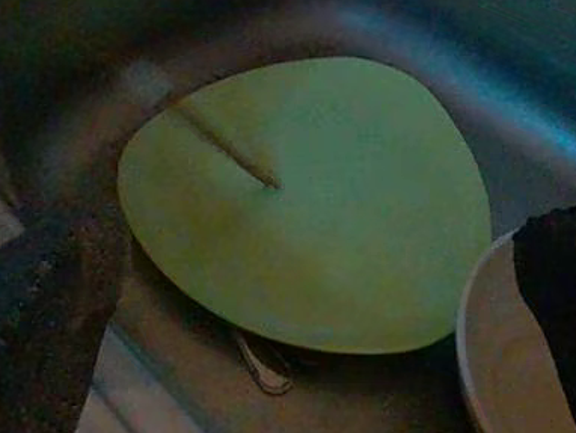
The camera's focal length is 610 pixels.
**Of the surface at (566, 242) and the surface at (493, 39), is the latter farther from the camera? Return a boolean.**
True

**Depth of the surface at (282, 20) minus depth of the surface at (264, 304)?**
5.1 inches

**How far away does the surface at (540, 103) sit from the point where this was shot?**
16.1 inches

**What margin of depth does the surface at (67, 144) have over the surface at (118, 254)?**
11.0 inches

